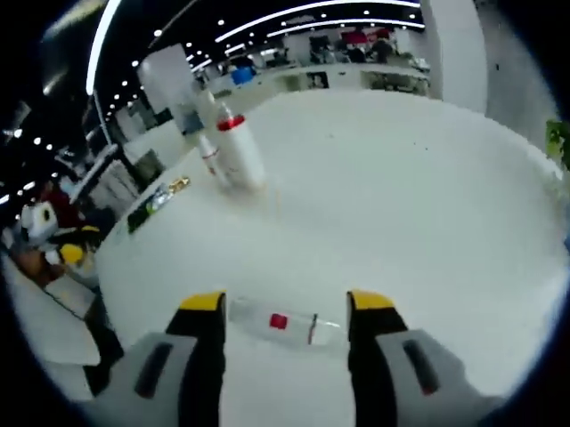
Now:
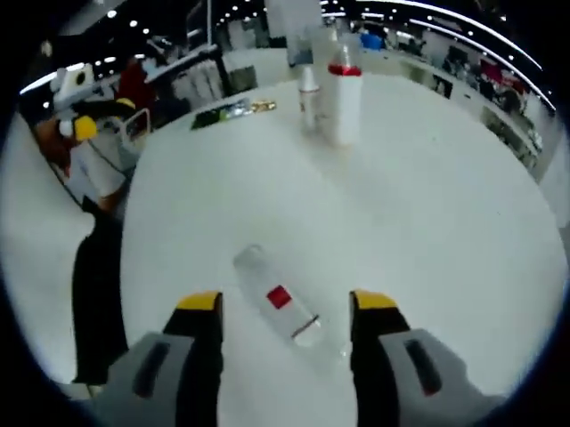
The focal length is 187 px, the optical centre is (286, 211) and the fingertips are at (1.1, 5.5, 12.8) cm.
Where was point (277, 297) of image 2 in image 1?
[277, 322]
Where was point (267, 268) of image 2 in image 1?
[257, 308]
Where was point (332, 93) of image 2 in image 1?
[230, 148]
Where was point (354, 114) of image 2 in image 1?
[255, 155]
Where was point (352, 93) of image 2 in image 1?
[245, 139]
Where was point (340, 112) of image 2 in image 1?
[244, 160]
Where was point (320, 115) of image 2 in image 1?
[229, 170]
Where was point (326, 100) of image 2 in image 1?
[228, 156]
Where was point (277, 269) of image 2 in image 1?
[265, 305]
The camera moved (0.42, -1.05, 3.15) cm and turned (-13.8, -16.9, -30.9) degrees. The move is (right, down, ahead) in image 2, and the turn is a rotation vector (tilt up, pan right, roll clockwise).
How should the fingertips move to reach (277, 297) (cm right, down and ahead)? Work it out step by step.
Same point in image 1: (277, 322)
Lens distortion: too large to triangulate
Estimated depth ≈ 13.3 cm
Right of the camera ≈ -0.6 cm
Down from the camera ≈ 6.7 cm
From the fingertips = (right, down, depth) - fingertips = (-0.6, 6.7, 13.3) - (1.1, 5.5, 12.8) = (-1.7, 1.2, 0.5) cm
Between the fingers? maybe
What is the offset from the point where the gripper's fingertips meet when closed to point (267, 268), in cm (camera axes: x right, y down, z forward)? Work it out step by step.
Same point in image 1: (257, 308)
Lens distortion: too large to triangulate
Estimated depth ≈ 17.6 cm
Right of the camera ≈ -1.8 cm
Down from the camera ≈ 5.6 cm
From the fingertips = (right, down, depth) - fingertips = (-1.8, 5.6, 17.6) - (1.1, 5.5, 12.8) = (-2.9, 0.1, 4.8) cm
Between the fingers? no
